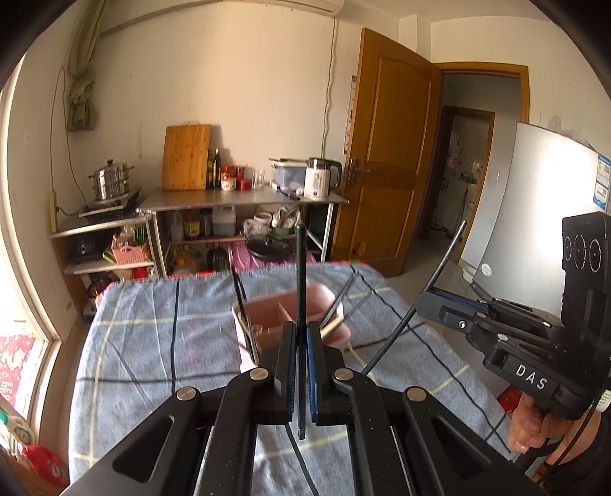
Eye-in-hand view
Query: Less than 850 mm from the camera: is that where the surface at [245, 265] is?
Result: no
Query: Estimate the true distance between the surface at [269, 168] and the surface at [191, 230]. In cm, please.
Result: 70
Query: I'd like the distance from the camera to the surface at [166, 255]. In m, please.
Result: 1.27
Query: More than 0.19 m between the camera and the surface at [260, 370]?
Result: no
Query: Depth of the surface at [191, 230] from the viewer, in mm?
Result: 1437
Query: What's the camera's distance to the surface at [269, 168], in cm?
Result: 155
